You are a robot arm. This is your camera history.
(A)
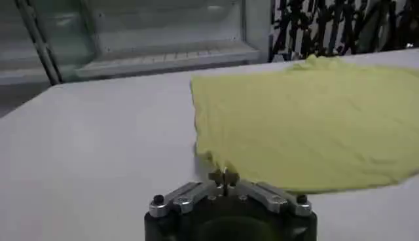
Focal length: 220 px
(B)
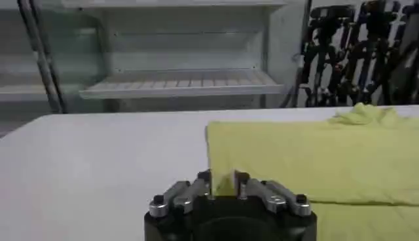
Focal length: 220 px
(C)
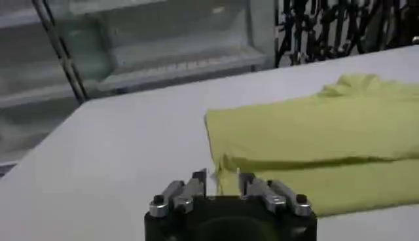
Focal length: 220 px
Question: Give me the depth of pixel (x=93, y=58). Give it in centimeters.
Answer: 115.7

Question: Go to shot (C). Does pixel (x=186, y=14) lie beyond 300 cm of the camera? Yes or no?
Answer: no

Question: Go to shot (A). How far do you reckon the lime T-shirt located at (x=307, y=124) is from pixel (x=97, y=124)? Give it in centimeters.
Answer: 36.4

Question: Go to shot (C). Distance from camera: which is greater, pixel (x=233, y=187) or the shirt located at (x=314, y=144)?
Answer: shirt located at (x=314, y=144)

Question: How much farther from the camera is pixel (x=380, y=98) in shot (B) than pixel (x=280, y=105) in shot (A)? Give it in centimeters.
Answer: 87.1

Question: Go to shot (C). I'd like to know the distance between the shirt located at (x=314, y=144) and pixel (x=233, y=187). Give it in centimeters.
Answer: 15.8

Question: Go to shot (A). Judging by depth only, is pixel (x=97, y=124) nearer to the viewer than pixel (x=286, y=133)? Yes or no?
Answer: no

